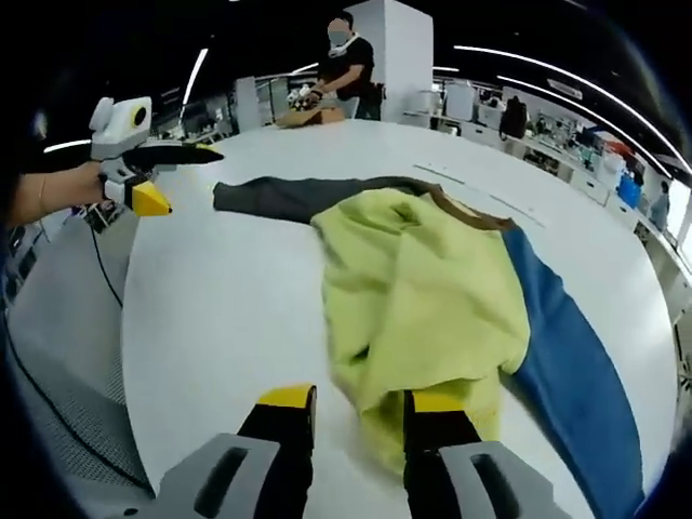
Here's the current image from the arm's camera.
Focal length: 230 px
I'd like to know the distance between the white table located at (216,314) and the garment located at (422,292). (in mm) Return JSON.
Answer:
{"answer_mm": 168}
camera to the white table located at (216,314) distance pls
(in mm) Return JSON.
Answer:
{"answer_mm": 173}
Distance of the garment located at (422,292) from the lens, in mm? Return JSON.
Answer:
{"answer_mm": 145}
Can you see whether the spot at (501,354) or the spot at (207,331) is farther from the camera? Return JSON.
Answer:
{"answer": "spot at (207,331)"}
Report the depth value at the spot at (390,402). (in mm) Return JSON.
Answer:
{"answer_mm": 117}
